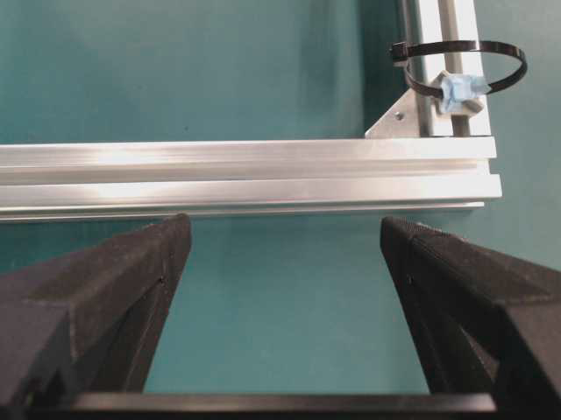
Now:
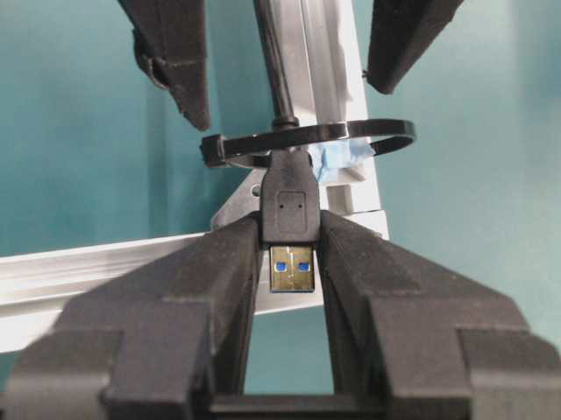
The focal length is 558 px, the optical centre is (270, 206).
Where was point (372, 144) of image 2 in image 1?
[489, 84]
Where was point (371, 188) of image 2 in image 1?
[484, 119]
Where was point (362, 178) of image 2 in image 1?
[477, 111]
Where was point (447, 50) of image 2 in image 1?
[535, 41]
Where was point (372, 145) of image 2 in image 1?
[489, 85]
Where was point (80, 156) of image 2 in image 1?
[264, 92]
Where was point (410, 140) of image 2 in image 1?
[520, 73]
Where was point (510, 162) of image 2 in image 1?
out of view
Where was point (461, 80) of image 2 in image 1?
[546, 63]
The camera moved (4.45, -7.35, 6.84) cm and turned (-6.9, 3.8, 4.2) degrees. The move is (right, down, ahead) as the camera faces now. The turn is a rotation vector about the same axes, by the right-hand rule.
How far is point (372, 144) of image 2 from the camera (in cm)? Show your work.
In image 1: (489, 84)
Lens distortion: small
With the camera's turn undone = (489, 84) rotated by (6.9, -3.8, -4.2) degrees = (442, 0)
Disparity in y = 0 - 144 = -144 px
Pixels from centre = 0 - 206 = -206 px
Depth = (focal length × move down - pixels from centre × move ahead) / disparity = (558 × (-7.35) - (-206) × 6.84) / (-144) = (-4101.3 - (-1409.04)) / (-144) = -2692.26 / (-144) = 18.7 cm
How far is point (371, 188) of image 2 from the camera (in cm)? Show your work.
In image 1: (484, 119)
Lens distortion: small
With the camera's turn undone = (484, 119) rotated by (6.9, -3.8, -4.2) degrees = (438, 37)
Disparity in y = 37 - 188 = -151 px
Pixels from centre = 37 - 206 = -169 px
Depth = (focal length × move down - pixels from centre × move ahead) / disparity = (558 × (-7.35) - (-169) × 6.84) / (-151) = (-4101.3 - (-1155.96)) / (-151) = -2945.34 / (-151) = 19.5 cm
